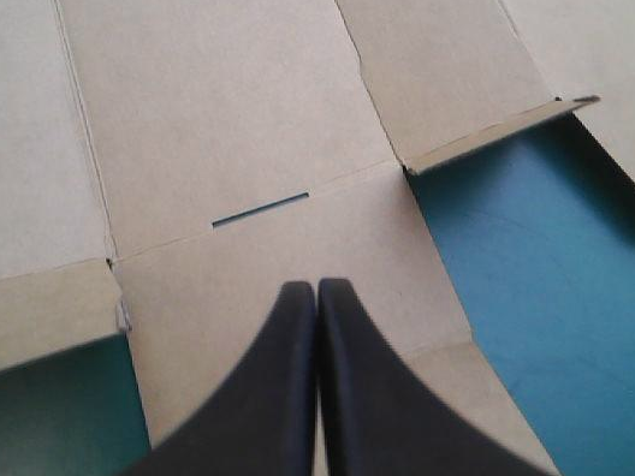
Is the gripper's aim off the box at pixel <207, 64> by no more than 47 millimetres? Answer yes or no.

No.

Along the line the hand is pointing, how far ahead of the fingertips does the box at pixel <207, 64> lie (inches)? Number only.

10.9

